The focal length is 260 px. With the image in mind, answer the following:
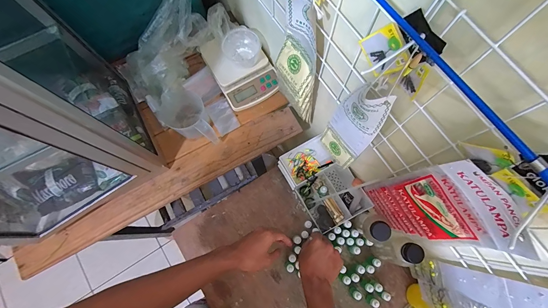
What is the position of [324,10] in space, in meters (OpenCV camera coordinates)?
(0.076, -0.215, 0.395)

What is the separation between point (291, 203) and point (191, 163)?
11.60 inches

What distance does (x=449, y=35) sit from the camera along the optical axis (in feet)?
0.814

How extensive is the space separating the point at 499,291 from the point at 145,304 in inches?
20.70

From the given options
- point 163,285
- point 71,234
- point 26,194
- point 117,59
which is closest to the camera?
point 163,285

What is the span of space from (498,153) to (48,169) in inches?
31.40

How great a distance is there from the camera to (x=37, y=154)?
457 millimetres

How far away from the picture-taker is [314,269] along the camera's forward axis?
545 millimetres

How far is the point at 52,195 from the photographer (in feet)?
1.953

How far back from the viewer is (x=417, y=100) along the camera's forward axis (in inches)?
12.88

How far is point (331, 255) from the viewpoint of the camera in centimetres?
55.5

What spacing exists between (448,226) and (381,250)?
1.069 feet

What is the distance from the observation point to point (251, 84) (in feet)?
2.343

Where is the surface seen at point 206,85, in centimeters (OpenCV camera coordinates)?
(-18.6, -18.8, 73.7)

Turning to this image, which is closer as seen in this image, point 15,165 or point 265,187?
point 15,165

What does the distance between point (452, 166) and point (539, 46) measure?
145mm

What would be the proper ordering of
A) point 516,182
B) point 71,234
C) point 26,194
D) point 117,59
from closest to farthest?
point 516,182 < point 26,194 < point 71,234 < point 117,59

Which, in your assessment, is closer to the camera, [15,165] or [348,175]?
[15,165]

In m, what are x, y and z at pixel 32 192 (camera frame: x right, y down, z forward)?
(-0.517, 0.083, 0.581)

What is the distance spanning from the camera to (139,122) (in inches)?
26.65

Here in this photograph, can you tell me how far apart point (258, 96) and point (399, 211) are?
1.477 ft

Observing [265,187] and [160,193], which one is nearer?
[160,193]

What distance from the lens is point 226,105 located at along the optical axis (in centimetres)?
73.2
